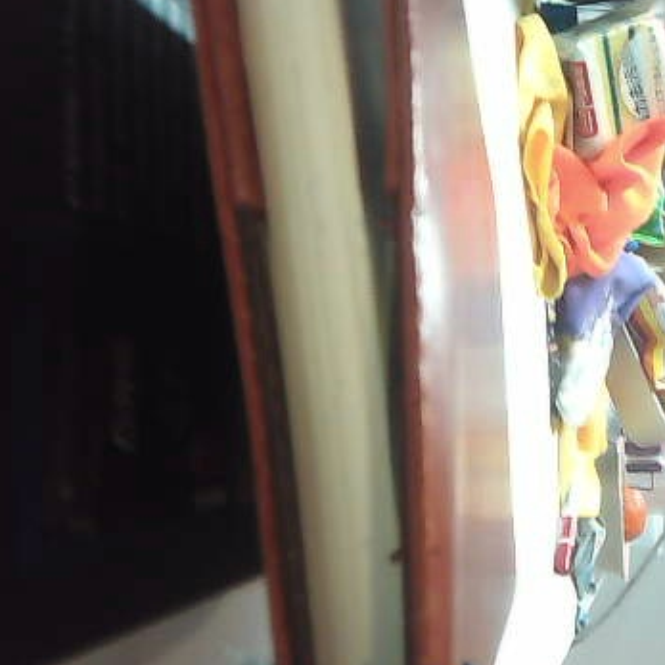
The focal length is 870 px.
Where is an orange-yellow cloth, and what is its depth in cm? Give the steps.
Location: (541, 81)
Edges: (543, 22), (543, 296)
Size in pixels = 296 - 22 = 274 px
Physical size ≈ 24.2 cm
Distance = focal length · physical size / size in pixels = 870 · 24.2 / 274 = 76.8 cm
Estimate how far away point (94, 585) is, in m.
0.14
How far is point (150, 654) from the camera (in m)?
0.16
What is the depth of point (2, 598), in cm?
12.4
